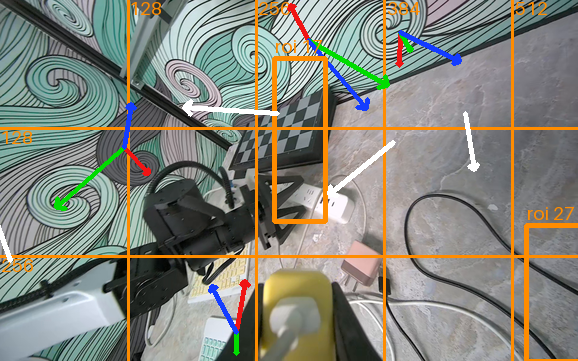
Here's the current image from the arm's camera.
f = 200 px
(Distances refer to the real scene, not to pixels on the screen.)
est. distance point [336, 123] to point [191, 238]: 0.367 meters
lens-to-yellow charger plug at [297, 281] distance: 0.076 meters
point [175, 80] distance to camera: 0.642 meters
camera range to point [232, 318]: 0.428 meters
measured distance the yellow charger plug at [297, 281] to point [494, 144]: 0.317 meters
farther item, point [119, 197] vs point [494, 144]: Point [119, 197]
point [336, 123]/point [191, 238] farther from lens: Point [336, 123]
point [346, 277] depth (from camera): 0.305 meters
